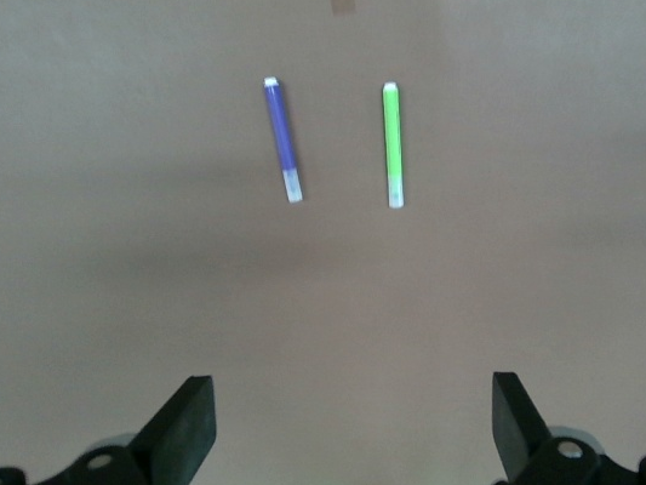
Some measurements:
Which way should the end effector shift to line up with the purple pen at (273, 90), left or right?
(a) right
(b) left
(b) left
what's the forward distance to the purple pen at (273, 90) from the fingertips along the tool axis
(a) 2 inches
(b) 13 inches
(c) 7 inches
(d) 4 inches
(b) 13 inches
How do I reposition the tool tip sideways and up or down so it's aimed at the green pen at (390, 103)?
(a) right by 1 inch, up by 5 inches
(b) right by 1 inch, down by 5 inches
(a) right by 1 inch, up by 5 inches
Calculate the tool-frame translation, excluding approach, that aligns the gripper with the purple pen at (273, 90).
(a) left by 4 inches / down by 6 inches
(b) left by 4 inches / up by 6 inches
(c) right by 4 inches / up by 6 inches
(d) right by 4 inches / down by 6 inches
(b) left by 4 inches / up by 6 inches
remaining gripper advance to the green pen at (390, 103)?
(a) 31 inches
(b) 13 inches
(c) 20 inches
(b) 13 inches
